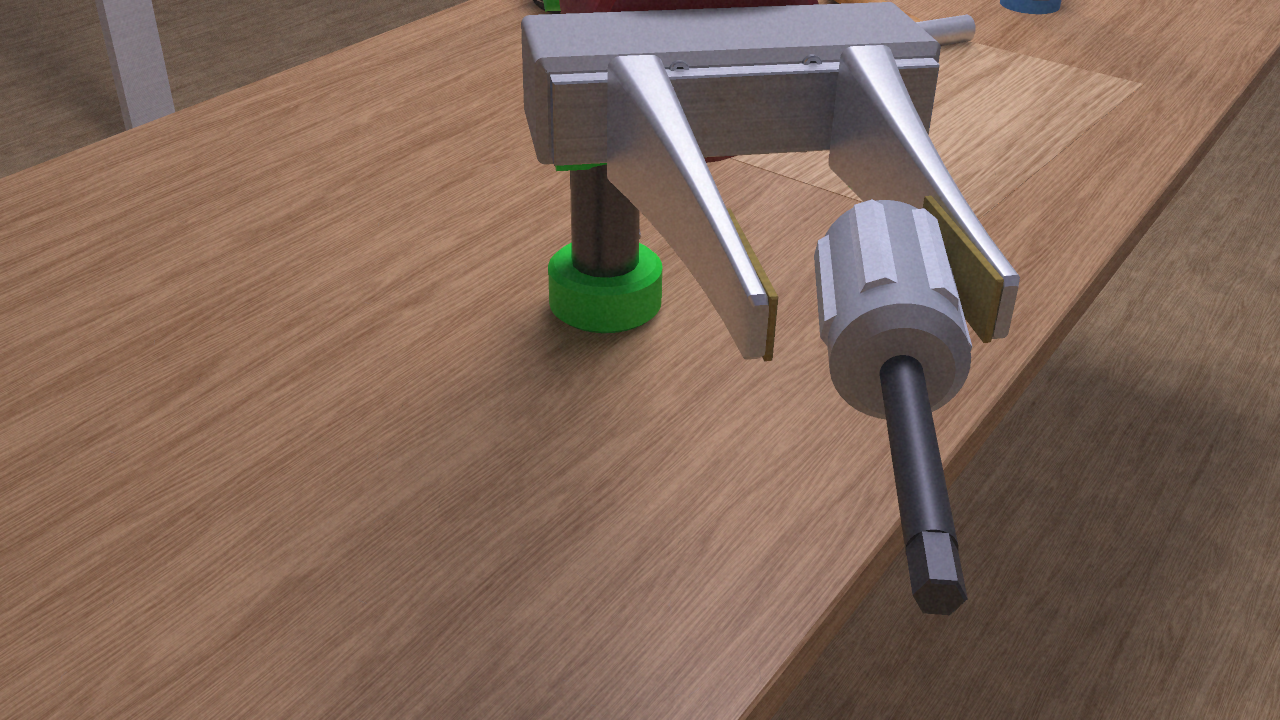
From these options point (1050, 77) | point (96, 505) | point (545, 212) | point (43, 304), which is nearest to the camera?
point (96, 505)

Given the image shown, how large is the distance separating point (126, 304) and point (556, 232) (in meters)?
0.30

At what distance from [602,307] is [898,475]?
0.60 m

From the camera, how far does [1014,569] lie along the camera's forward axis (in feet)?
6.14

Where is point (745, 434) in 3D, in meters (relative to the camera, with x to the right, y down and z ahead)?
(0.061, 0.043, 0.713)

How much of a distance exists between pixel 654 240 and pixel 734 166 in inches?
5.68

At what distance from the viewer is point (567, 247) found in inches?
32.40

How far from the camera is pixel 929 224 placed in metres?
0.23

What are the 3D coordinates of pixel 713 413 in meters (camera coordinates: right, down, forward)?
(0.044, 0.032, 0.730)

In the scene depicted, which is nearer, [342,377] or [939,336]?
[939,336]

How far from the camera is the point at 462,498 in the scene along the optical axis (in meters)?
0.66

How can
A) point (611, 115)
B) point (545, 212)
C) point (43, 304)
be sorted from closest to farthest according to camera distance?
point (611, 115), point (43, 304), point (545, 212)

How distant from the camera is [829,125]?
313mm

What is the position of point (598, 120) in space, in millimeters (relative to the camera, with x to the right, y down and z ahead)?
(-10, -59, 301)

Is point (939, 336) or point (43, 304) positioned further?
point (43, 304)

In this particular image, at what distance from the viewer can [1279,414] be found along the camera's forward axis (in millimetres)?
2208

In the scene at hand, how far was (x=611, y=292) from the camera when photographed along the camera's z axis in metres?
0.78

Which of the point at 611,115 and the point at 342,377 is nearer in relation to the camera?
the point at 611,115

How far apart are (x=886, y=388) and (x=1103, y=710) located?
1625 mm

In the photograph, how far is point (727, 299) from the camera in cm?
23.3

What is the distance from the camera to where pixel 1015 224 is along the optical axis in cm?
93.3

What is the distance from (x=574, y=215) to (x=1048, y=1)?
0.79 m

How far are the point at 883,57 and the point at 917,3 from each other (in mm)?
1140
